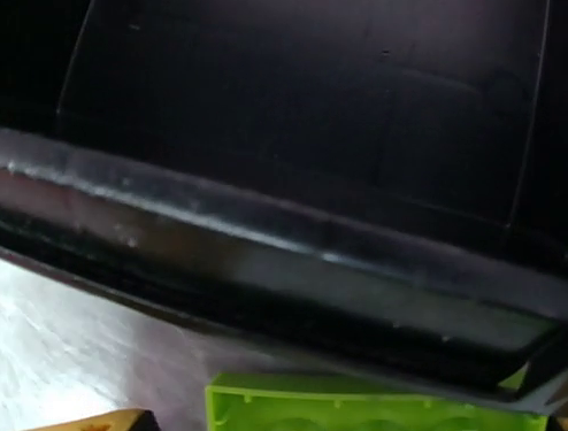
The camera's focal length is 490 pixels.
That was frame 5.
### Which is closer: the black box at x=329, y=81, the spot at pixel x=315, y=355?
spot at pixel x=315, y=355

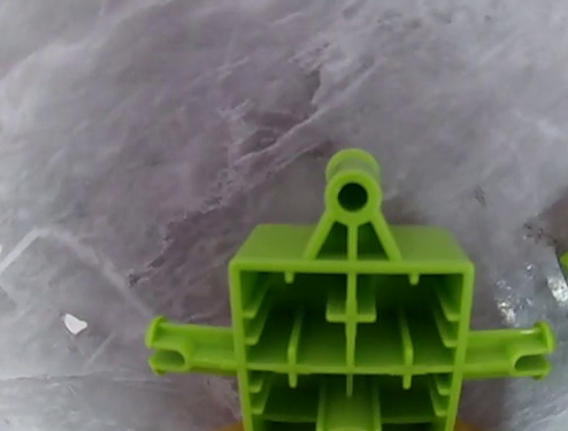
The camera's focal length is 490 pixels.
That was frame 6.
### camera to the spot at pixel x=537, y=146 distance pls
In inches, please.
2.9

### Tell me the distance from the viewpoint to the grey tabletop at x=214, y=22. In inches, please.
3.0

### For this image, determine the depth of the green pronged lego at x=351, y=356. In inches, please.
2.3

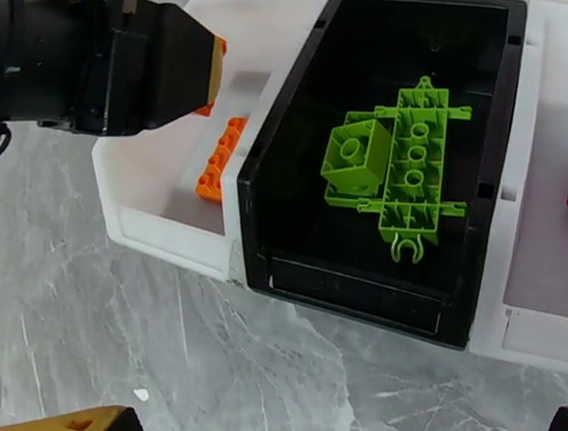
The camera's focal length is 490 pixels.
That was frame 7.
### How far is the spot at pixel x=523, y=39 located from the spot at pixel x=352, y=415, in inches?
8.5

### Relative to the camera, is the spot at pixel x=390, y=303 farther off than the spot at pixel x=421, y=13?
No

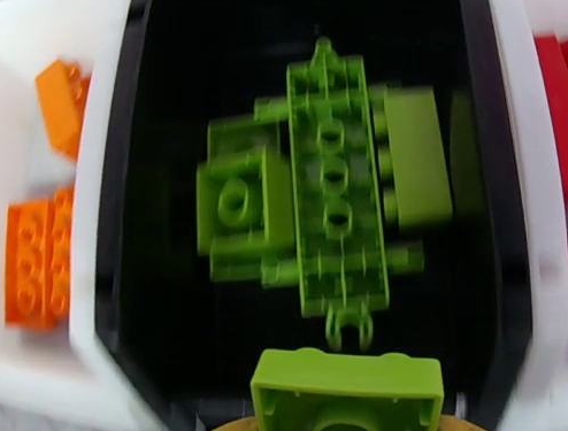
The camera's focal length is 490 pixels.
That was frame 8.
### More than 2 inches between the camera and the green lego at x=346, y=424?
Yes

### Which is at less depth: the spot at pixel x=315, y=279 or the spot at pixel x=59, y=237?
spot at pixel x=315, y=279

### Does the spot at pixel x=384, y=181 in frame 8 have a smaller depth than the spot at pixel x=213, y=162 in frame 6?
No

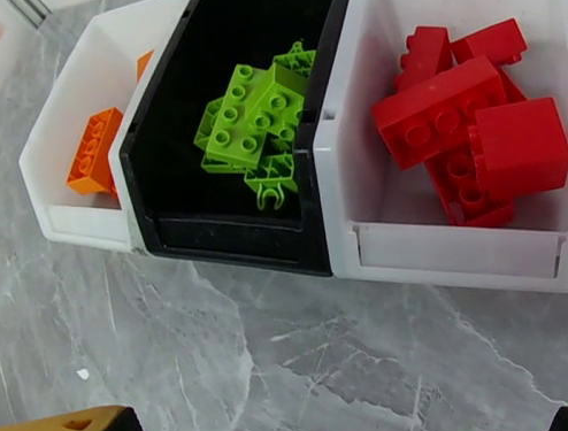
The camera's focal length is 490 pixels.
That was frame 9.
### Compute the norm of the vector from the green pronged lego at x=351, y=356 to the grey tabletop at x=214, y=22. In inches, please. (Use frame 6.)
2.2

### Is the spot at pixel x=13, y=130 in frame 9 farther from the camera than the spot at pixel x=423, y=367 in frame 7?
Yes

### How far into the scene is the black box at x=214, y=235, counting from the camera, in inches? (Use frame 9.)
10.1

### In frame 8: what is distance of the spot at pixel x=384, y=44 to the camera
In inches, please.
7.4

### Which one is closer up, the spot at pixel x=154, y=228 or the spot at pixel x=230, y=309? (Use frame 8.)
spot at pixel x=154, y=228

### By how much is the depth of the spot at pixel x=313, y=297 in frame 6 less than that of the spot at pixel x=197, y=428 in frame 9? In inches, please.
7.6

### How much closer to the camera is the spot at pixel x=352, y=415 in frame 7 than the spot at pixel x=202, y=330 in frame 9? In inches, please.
1.8

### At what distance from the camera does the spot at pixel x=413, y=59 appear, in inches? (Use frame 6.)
2.9

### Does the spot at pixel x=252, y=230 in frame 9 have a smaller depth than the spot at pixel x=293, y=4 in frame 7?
Yes

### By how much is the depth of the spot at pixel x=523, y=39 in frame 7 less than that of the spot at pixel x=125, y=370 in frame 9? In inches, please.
3.5

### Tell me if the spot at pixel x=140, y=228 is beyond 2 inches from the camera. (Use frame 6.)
Yes

